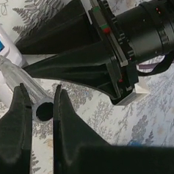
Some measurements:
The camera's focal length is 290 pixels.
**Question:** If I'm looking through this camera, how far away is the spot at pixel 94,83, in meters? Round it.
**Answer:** 0.30 meters

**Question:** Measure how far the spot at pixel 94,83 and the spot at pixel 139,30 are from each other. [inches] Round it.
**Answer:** 3 inches

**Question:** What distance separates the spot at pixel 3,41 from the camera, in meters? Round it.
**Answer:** 0.25 meters

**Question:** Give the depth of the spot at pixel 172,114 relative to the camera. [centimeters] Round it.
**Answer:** 63 centimeters

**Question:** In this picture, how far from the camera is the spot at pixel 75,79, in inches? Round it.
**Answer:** 11 inches

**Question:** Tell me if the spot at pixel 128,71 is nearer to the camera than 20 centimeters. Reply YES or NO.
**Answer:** NO

